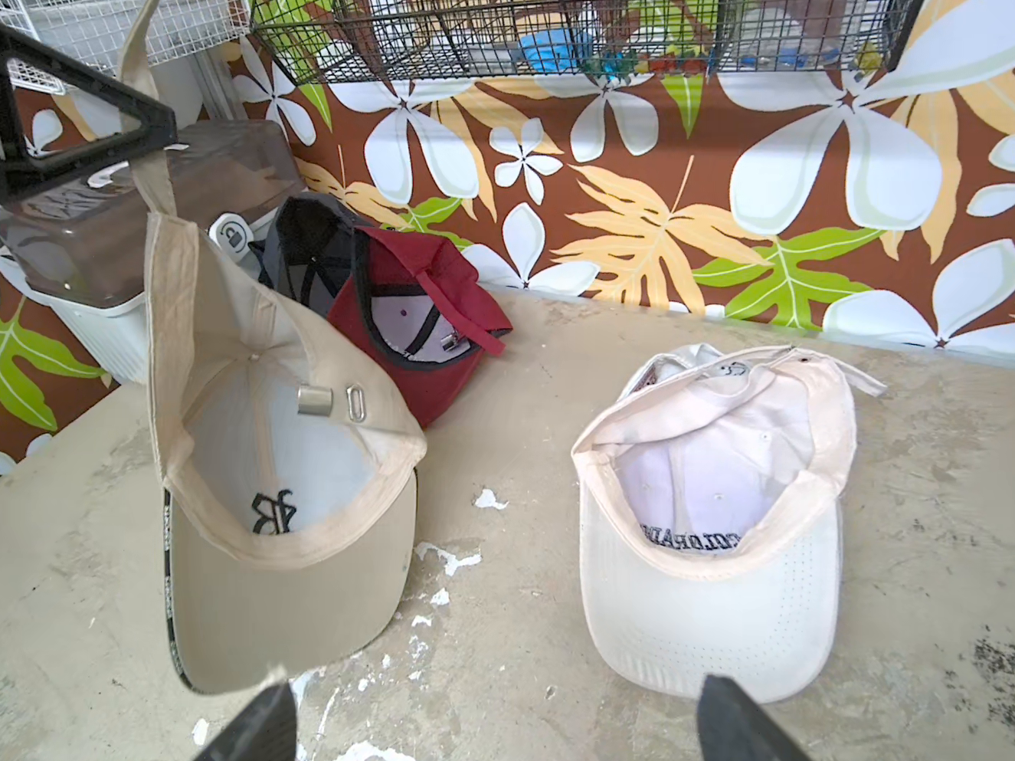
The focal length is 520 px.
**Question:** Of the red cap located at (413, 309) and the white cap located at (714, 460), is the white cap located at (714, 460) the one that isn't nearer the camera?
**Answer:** No.

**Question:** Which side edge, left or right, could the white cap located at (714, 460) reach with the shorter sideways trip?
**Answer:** Right.

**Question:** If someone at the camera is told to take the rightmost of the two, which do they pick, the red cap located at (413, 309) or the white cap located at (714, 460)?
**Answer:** The white cap.

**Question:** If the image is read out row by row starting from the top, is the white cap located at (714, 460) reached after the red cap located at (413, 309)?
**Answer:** Yes.

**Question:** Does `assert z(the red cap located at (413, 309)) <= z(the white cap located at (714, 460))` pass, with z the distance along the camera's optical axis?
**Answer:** No.

